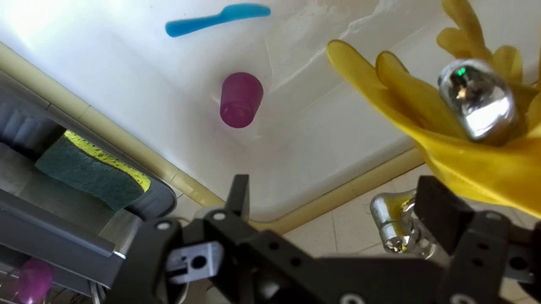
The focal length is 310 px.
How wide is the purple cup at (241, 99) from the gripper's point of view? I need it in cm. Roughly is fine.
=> 7 cm
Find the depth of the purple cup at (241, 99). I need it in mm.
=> 509 mm
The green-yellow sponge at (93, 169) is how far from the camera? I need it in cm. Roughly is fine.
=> 38 cm
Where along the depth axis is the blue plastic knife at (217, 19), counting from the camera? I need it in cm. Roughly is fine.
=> 50 cm
